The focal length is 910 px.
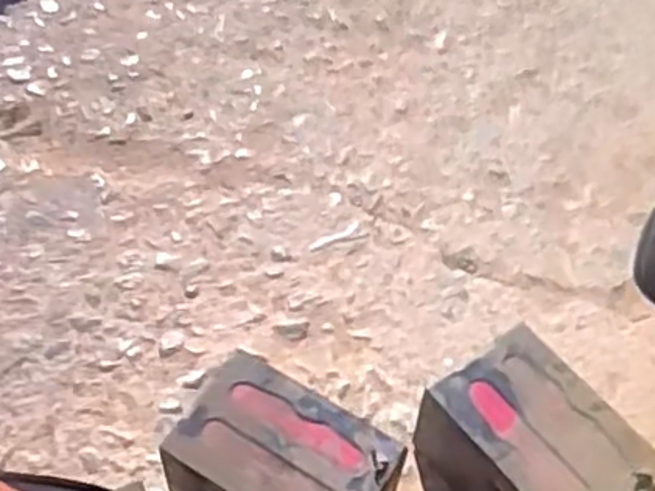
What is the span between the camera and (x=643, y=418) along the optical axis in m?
0.794

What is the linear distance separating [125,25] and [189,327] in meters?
0.447

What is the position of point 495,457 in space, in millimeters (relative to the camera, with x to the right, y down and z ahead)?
(117, 149, 661)

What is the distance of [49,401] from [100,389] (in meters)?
0.045

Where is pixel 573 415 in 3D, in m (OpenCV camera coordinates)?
(0.177, 0.123, 0.684)

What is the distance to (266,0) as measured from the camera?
43.54 inches

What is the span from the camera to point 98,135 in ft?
3.144

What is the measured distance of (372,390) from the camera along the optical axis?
0.803 m

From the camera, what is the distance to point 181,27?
42.28 inches

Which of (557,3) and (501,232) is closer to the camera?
(501,232)

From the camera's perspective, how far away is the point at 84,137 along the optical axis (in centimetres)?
95.7

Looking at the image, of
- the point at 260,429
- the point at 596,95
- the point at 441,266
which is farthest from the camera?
the point at 596,95

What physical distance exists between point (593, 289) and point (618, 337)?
51 millimetres

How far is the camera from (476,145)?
0.981 m

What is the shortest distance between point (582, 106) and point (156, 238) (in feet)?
1.602

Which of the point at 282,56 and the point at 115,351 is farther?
the point at 282,56

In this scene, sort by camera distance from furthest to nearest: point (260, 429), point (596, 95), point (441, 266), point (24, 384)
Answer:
1. point (596, 95)
2. point (441, 266)
3. point (24, 384)
4. point (260, 429)

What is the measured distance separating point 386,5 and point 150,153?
0.356m

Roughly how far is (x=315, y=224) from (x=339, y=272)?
0.201 ft

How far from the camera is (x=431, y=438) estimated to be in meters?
0.727

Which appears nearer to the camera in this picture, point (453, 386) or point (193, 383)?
point (453, 386)

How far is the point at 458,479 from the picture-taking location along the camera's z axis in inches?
28.48

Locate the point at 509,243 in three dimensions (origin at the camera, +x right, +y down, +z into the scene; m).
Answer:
(0.175, -0.003, 0.904)
